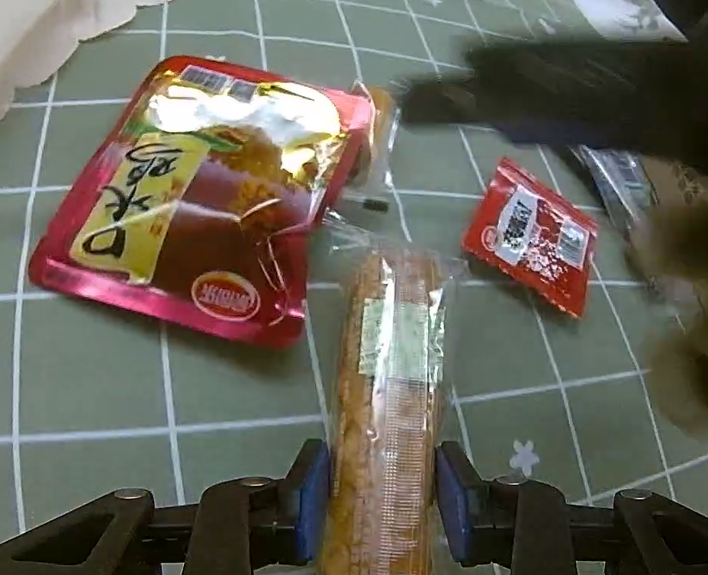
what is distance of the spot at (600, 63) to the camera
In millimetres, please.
107 millimetres.
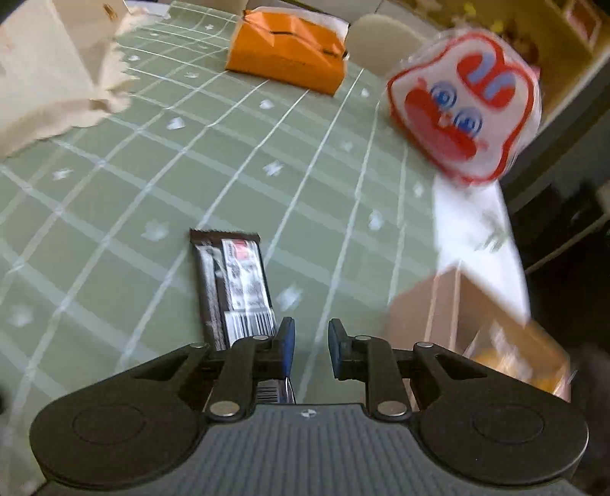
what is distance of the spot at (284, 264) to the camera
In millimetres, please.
195 millimetres.
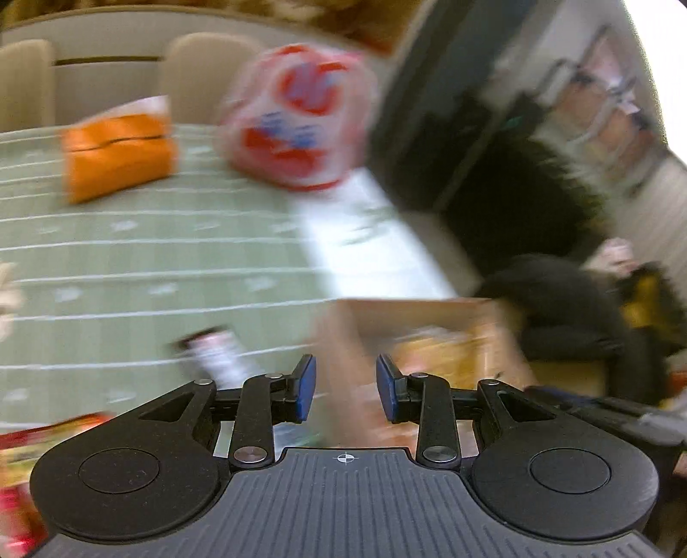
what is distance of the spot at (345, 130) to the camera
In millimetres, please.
408 millimetres.
